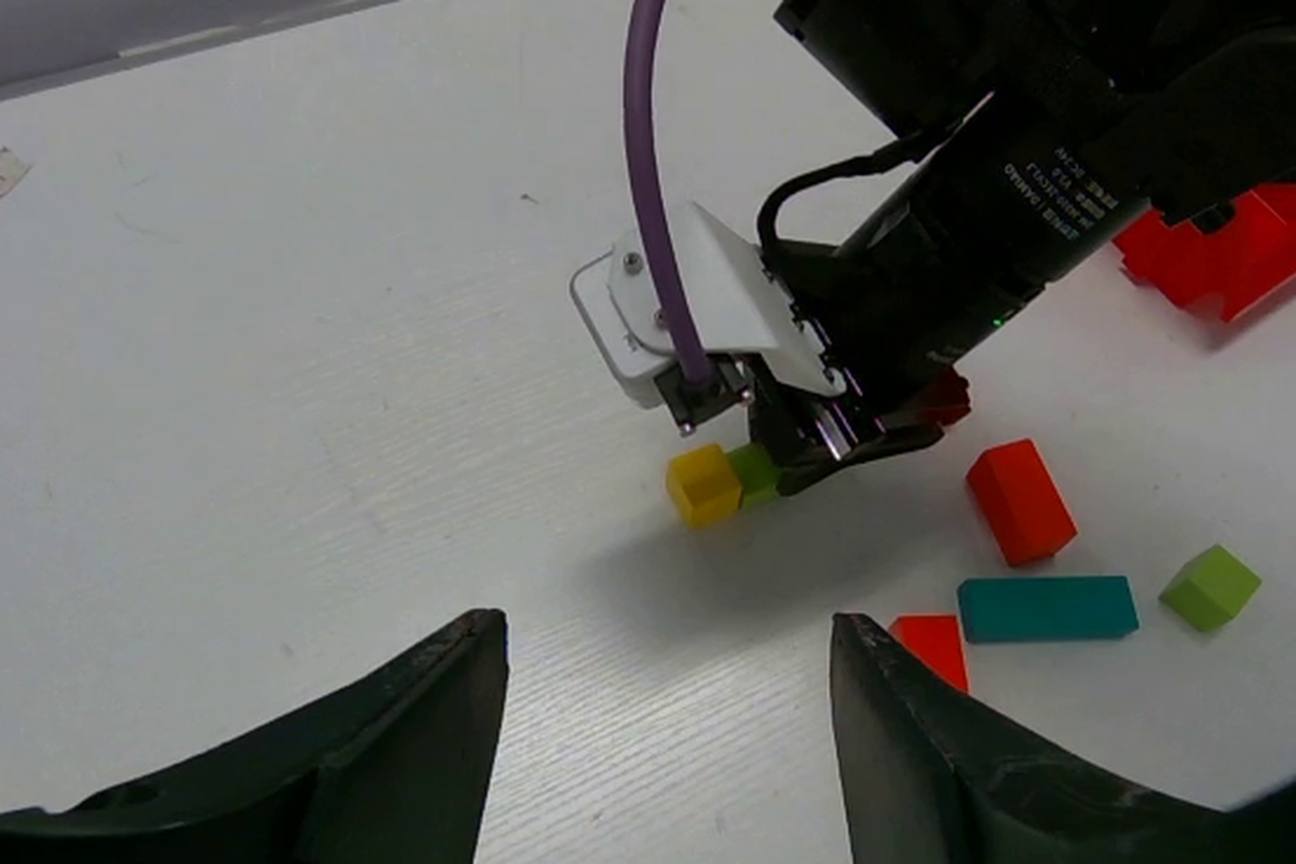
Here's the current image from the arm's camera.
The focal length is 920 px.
To bring the teal bar over to the yellow cube seen at (701, 478), does the robot need to move it down or up in the image? -> Up
Is the teal bar under 4 cm across? -> Yes
The yellow cube seen at (701, 478) is where the red block seen at (1013, 490) has to end up. Which way does it move, left or right? -> Left
Is the width of the yellow cube seen at (701, 478) too great for fingers that open to 4.8 cm? -> No
Relative to the yellow cube seen at (701, 478), tell me if the teal bar is right or left in the image. -> Right
Does the red block seen at (1013, 490) span less than 2 cm in width? -> No
